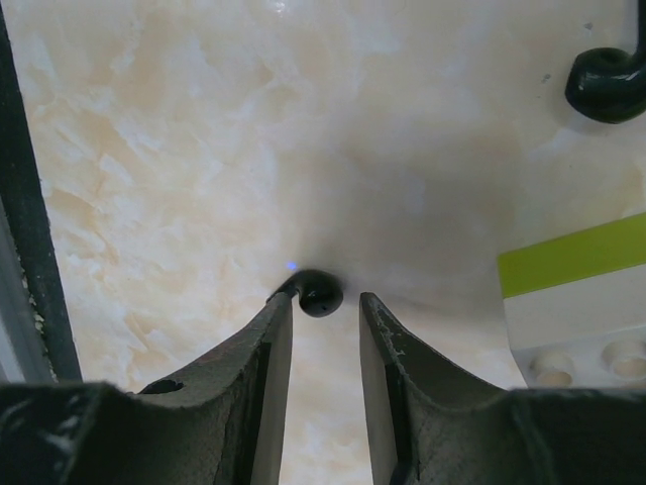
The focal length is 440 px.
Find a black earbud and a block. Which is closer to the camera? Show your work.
Black earbud: at (319, 291), depth ≈ 15.2 cm
Block: at (615, 293), depth ≈ 10.2 cm
Compare the depths: 10.2 < 15.2
Answer: block
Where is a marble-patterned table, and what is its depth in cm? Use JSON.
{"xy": [160, 152], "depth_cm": 13.6}
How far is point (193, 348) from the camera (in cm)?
19.8
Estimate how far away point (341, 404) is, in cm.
20.2
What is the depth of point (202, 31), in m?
0.112
